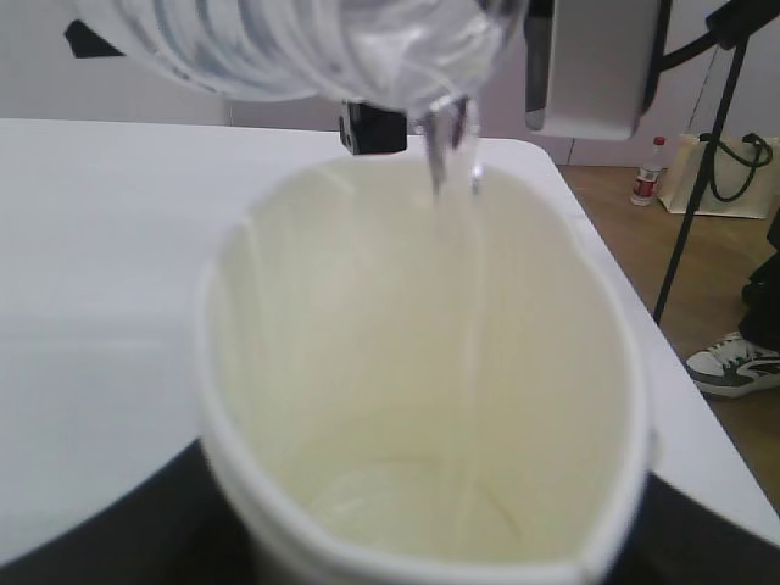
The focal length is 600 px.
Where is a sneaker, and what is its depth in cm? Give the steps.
Pixel: (733, 368)
Edges: (726, 337), (742, 394)
Apparent size = sqrt((742 - 726)**2 + (394 - 337)**2) = 59 px
True size ~ 11.4 cm
Distance = focal length * true size / apparent size = 600 * 11.4 / 59 = 115.9 cm
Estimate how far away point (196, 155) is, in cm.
44.9
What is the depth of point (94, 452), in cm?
22.6
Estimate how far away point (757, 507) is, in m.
0.23
